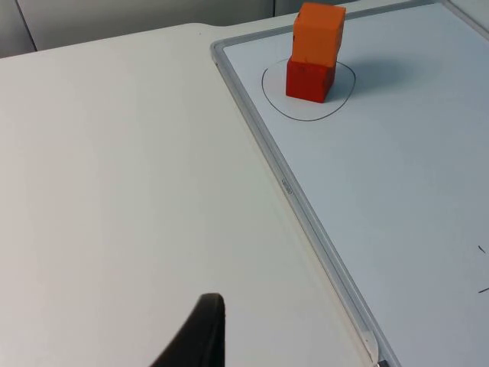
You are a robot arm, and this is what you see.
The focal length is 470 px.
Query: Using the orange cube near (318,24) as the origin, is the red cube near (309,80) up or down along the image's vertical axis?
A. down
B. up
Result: A.
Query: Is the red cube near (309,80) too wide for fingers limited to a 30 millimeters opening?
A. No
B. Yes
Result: B.
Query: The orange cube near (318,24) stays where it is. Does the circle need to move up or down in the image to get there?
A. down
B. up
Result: B.
